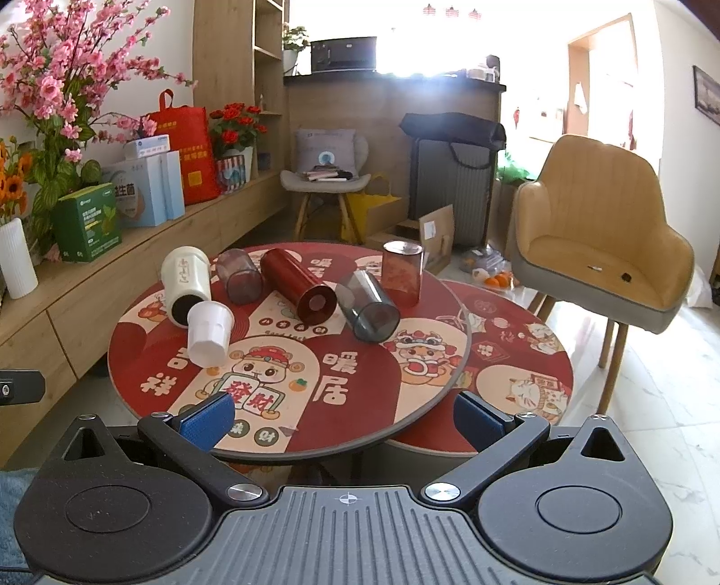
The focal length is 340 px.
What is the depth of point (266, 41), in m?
1.499
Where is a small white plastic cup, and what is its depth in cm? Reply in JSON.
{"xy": [208, 332], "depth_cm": 37.8}
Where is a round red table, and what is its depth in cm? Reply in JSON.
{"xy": [360, 405], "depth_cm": 35.4}
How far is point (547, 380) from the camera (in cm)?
46.0
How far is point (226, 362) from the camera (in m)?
0.408
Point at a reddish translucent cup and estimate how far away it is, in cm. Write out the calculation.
Position in the image: (401, 272)
Opposite edges: (381, 273), (421, 276)
Span in pixels = √((421 − 381)² + (276 − 273)²) = 40 px
Actual span ≈ 6.4 cm
Distance from the camera = focal length × actual span ÷ span in pixels = 340 × 6.4 ÷ 40 = 54.4 cm
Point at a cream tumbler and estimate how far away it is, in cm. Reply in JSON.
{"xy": [186, 284], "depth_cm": 44.0}
